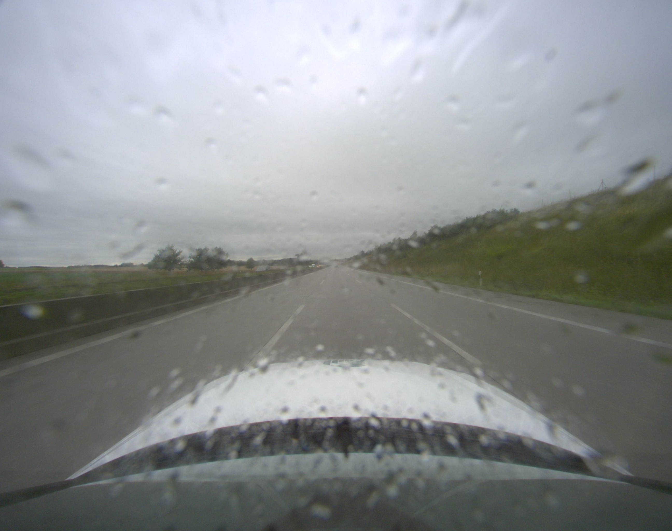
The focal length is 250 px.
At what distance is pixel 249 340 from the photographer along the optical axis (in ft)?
17.3

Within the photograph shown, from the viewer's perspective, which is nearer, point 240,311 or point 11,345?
point 11,345

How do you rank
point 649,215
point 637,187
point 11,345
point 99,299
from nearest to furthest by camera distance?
point 11,345, point 99,299, point 649,215, point 637,187

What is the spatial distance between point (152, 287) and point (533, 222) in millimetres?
37507

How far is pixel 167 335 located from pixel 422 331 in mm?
5833

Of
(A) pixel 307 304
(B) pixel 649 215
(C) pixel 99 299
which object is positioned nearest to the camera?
(C) pixel 99 299

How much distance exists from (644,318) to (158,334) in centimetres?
1249

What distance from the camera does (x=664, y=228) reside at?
14.1 meters

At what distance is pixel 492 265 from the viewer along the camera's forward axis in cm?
2367

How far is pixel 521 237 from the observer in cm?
2722

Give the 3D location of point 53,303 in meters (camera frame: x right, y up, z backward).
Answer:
(-5.95, -0.81, -5.20)

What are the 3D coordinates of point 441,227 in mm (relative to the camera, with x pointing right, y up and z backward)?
(25919, 9315, -64399)

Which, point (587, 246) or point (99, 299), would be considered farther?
point (587, 246)

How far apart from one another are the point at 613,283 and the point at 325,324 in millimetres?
14004

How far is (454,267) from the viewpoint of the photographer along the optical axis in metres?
30.3

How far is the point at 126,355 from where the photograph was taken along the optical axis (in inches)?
172

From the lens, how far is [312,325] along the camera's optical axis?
6440 mm

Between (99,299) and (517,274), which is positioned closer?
(99,299)

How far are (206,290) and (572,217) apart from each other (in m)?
32.2

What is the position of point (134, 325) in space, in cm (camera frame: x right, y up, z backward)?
(-561, -165, -685)

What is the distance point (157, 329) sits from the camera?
248 inches

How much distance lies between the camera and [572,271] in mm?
14793

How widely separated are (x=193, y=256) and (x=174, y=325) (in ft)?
240
